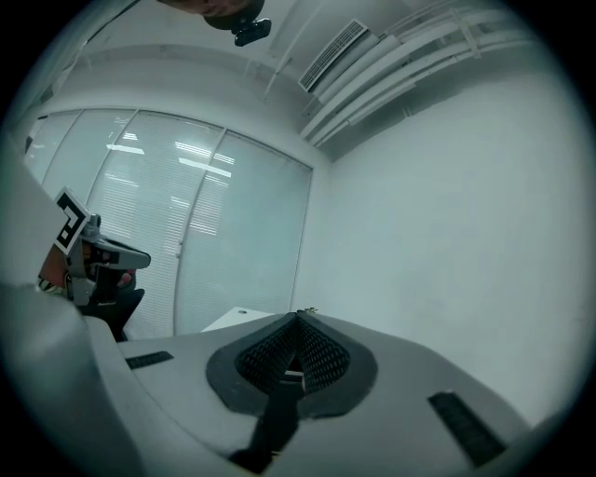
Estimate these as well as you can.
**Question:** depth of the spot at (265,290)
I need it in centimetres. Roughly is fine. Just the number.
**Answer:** 131

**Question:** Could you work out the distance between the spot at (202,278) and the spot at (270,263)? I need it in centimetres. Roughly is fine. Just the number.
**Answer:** 63

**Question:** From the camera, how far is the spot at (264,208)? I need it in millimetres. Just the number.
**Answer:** 1349

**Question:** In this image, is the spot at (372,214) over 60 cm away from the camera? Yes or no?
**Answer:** Yes

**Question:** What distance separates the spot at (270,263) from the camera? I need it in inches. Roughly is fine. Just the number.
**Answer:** 53

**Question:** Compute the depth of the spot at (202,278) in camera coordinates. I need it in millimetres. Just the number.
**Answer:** 1031

